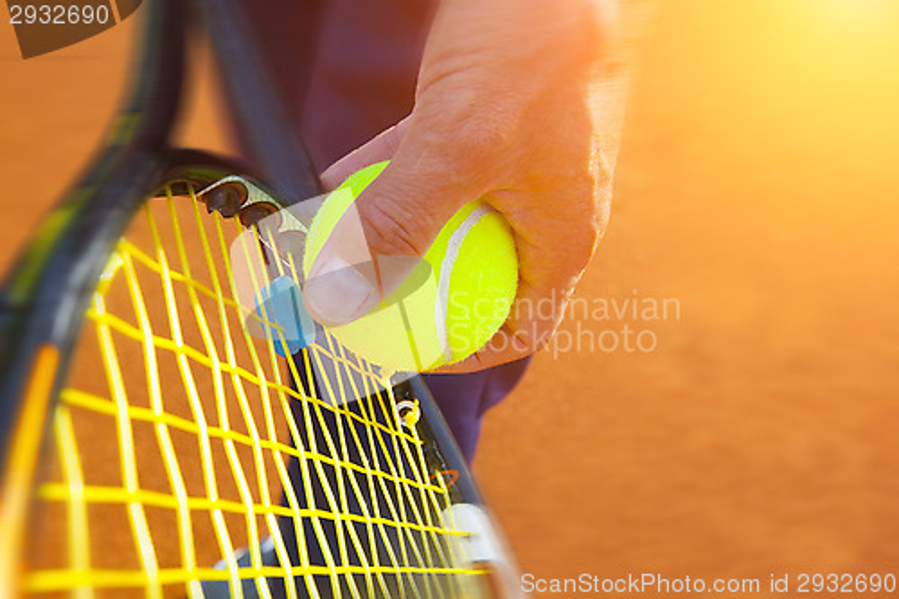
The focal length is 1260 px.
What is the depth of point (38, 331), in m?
0.236
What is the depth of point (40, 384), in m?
0.233
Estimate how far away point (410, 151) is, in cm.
37.2
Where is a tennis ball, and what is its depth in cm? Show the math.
Location: (432, 288)
Edge pixels: (304, 268), (513, 299)
Size in pixels = sqrt((513 - 304)**2 + (299 - 268)**2) = 211 px
Actual size ~ 6.6 cm
Distance from the camera = focal length * actual size / size in pixels = 1260 * 6.6 / 211 = 39.4 cm
